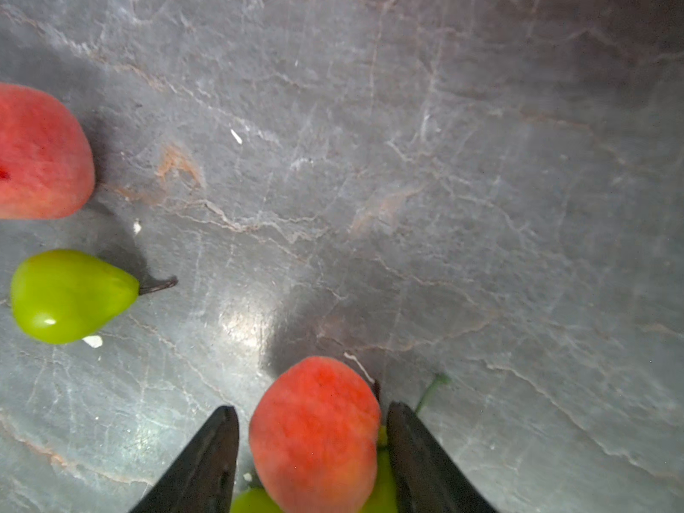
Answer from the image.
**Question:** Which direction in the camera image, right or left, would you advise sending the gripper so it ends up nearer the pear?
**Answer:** Left.

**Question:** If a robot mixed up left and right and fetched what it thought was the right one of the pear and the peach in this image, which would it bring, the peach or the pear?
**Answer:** The pear.

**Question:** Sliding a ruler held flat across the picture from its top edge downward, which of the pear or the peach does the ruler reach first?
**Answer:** The pear.

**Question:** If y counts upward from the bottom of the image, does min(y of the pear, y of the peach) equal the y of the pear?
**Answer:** No.

